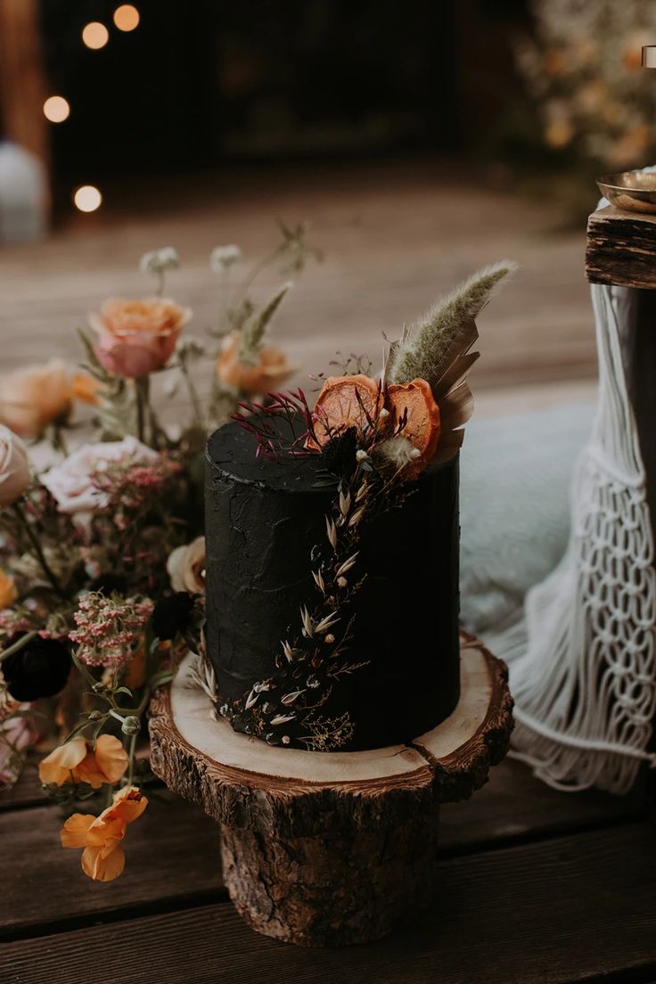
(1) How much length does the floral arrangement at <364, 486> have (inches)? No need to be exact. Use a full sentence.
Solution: Taking its longest dimension, the floral arrangement at <364, 486> measures about 12 in.
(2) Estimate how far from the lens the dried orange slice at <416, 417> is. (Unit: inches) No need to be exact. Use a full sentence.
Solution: From where the picture was taken, the dried orange slice at <416, 417> is about 41 in away.
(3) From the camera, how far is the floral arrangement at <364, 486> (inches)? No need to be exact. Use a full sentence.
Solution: From the look of it, the floral arrangement at <364, 486> is 40 in from the camera.
